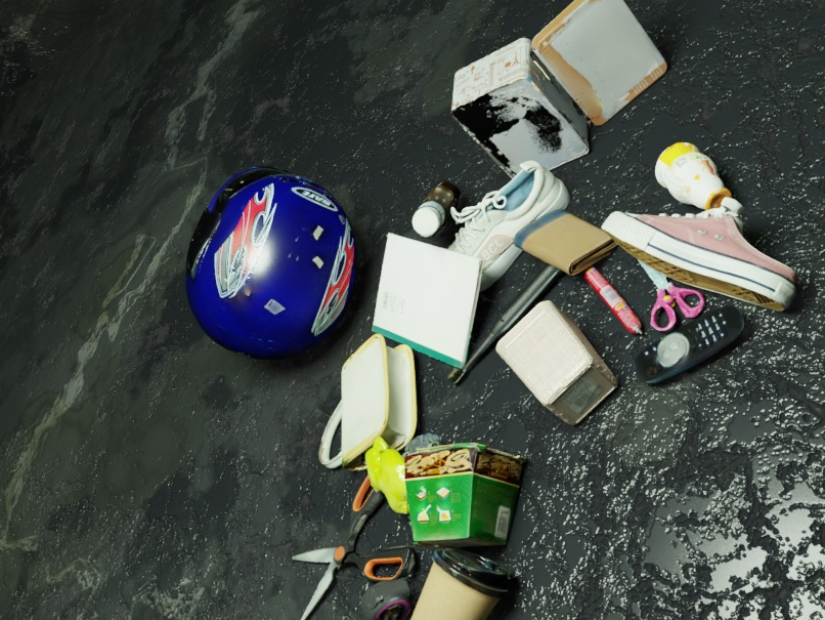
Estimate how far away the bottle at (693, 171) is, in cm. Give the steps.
Edges: (663, 150), (720, 203)
True size across the view ≈ 9.5 cm
Size in the image = √((720 - 663)² + (203 - 150)²) = 78 px
Focal length ≈ 940 px
Depth = focal length × true size / size in the image = 940 × 9.5 / 78 = 114.5 cm
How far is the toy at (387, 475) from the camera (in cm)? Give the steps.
Edges: (383, 439), (390, 508)
True size across the view ≈ 8.6 cm
Size in the image = √((390 - 383)² + (508 - 439)²) = 69 px
Depth = focal length × true size / size in the image = 940 × 8.6 / 69 = 117.2 cm
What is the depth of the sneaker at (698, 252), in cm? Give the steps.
Edges: (604, 220), (795, 275)
True size across the view ≈ 22.5 cm
Size in the image = √((795 - 604)² + (275 - 220)²) = 199 px
Depth = focal length × true size / size in the image = 940 × 22.5 / 199 = 106.3 cm
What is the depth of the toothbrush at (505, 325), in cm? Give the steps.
Edges: (556, 268), (450, 382)
True size across the view ≈ 20.5 cm
Size in the image = √((556 - 450)² + (382 - 268)²) = 156 px
Depth = focal length × true size / size in the image = 940 × 20.5 / 156 = 123.5 cm
